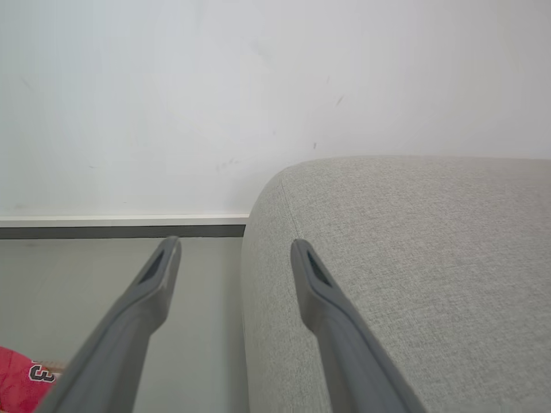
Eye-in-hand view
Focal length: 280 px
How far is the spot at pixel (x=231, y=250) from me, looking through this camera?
About 70.4 cm

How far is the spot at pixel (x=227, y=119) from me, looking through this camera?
About 57.1 cm

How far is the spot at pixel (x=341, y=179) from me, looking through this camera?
About 33.3 cm

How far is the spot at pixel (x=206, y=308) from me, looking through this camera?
About 55.8 cm

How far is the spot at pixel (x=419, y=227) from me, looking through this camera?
About 25.4 cm

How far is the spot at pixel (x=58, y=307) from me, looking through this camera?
About 50.4 cm

